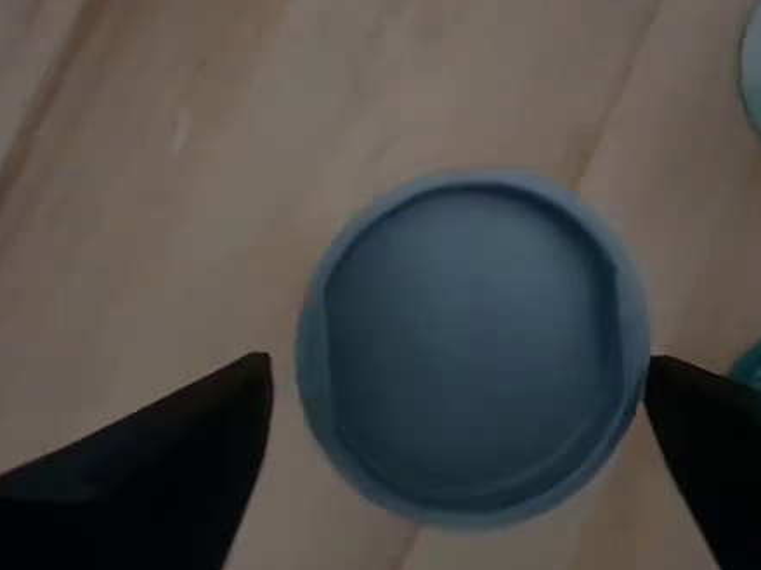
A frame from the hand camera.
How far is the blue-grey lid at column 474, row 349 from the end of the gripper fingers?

Approximately 0.3 in

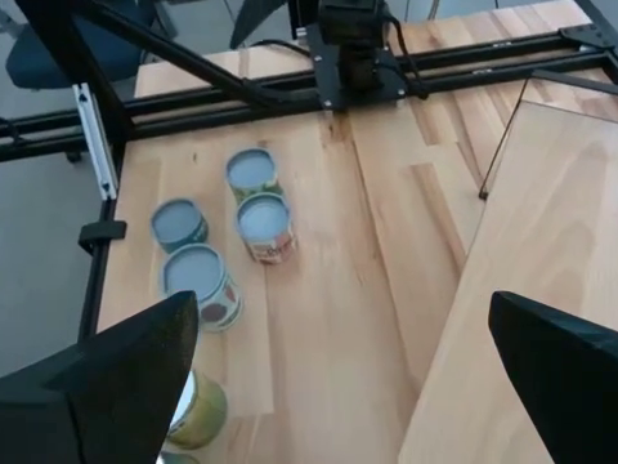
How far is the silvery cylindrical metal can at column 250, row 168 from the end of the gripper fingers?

Approximately 16.5 in

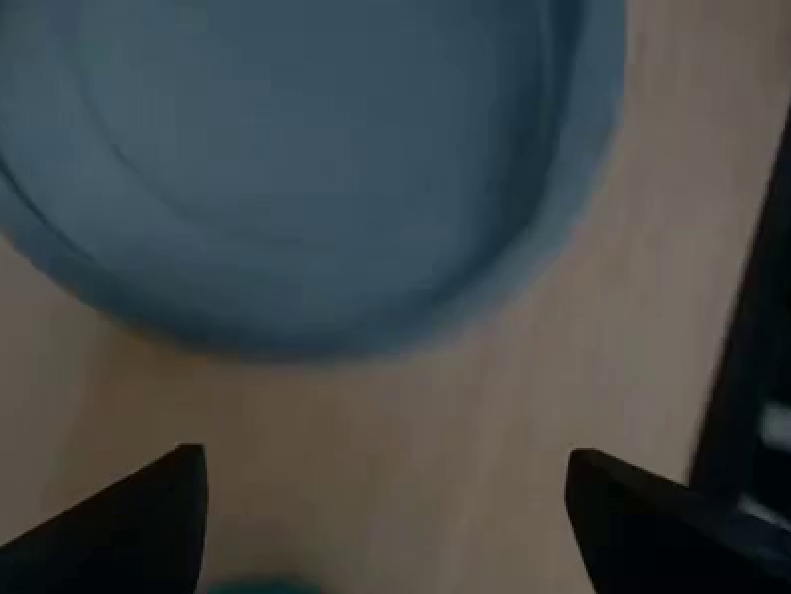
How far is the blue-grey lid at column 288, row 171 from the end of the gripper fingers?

Approximately 2.4 in

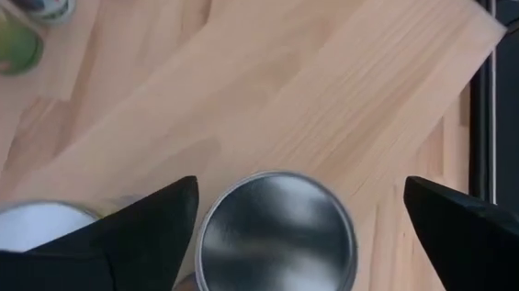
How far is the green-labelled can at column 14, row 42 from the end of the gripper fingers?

Approximately 15.2 in

